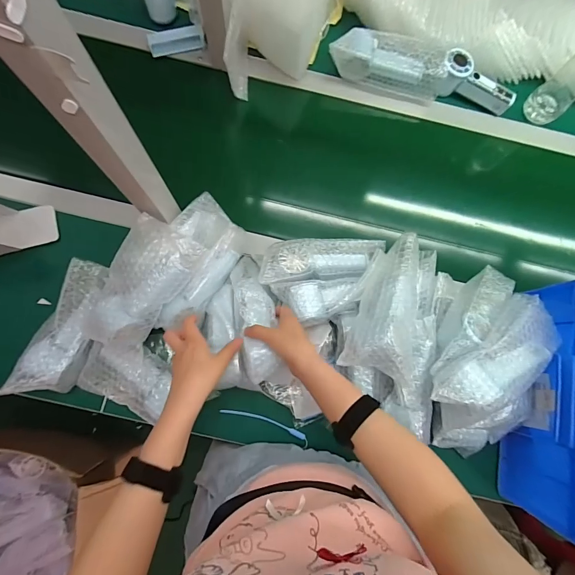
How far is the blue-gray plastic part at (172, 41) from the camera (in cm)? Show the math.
Edges: (148, 46), (204, 36)
Physical size ≈ 10.6 cm
Size in the image = √((204 − 148)² + (46 − 36)²) = 57 px
Focal length ≈ 340 px
Depth = focal length × physical size / size in the image = 340 × 10.6 / 57 = 63.2 cm
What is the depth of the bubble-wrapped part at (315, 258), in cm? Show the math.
Edges: (262, 262), (384, 250)
Physical size ≈ 19.3 cm
Size in the image = √((384 − 262)² + (262 − 250)²) = 123 px
Depth = focal length × physical size / size in the image = 340 × 19.3 / 123 = 53.3 cm
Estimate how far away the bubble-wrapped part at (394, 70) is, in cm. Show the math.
Edges: (329, 44), (445, 77)
Physical size ≈ 22.6 cm
Size in the image = √((445 − 329)² + (77 − 44)²) = 121 px
Depth = focal length × physical size / size in the image = 340 × 22.6 / 121 = 63.5 cm
